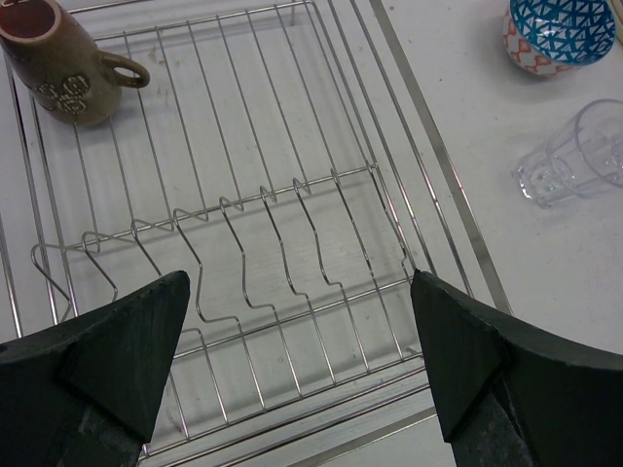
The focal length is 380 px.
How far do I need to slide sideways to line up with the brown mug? Left by 17.3cm
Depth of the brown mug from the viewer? 28.0cm
